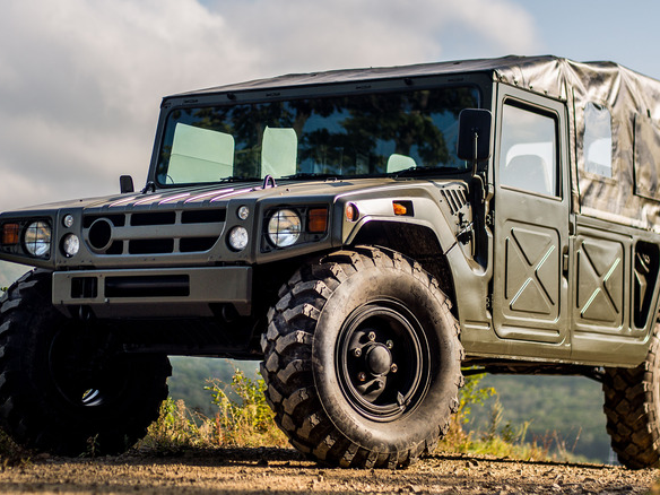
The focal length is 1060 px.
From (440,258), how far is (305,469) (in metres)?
1.49

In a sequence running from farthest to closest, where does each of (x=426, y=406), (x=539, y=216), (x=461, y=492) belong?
1. (x=539, y=216)
2. (x=426, y=406)
3. (x=461, y=492)

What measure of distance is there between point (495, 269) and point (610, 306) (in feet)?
5.61

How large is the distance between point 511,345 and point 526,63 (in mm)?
1884

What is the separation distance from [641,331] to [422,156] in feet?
9.01

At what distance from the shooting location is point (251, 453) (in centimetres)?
754

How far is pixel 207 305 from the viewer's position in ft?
18.5

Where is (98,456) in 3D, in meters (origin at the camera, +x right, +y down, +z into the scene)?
(-1.50, 1.35, 6.94)

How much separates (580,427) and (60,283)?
22.7ft

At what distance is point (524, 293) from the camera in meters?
6.81

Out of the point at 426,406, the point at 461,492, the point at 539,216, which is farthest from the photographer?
the point at 539,216

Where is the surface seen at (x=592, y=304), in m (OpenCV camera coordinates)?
(1.89, 0.41, 7.59)

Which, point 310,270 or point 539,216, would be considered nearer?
point 310,270

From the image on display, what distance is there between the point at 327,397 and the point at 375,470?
0.58m

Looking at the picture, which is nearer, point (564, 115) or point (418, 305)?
point (418, 305)

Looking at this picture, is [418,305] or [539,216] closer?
[418,305]

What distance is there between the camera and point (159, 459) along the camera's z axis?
6.57 meters

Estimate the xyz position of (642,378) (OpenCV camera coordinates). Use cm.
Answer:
(247, 103, 835)

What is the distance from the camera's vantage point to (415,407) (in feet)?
18.9

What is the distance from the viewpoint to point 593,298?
760 cm

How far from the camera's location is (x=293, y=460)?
20.9 ft

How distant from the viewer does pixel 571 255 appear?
289 inches

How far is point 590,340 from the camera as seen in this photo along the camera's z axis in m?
7.54
